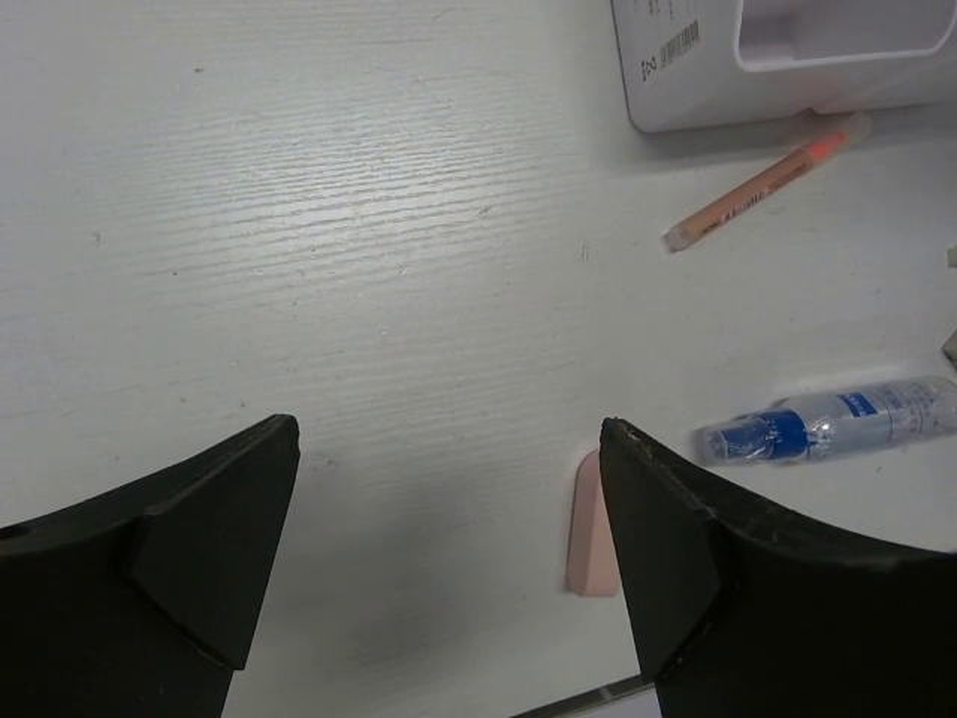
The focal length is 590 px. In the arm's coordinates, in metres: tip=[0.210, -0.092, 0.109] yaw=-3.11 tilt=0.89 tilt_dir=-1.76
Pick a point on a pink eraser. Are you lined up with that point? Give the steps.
Pink eraser: pixel (592, 564)
Where the gripper would land if lowered vertically: (394, 400)
Error right in the image ≈ 0.082 m
Error up in the image ≈ -0.070 m
Image right, in the arm's axes = (cos(yaw), sin(yaw)) = (cos(-3.11), sin(-3.11)) = (-1.000, -0.032)
Image up, in the arm's axes = (-sin(yaw), cos(yaw)) = (0.032, -1.000)
Move = error right × image right + error up × image up = 0.082 × (-1.000, -0.032) + (-0.070) × (0.032, -1.000) = (-0.084, 0.067) m
New position = tip + move = (0.210, -0.092) + (-0.084, 0.067) = (0.126, -0.025) m
Length of the move = √((-0.084)² + 0.067²) = 0.107 m
Lined up (within 0.02 m)? 0.107 ≥ 0.02, so no
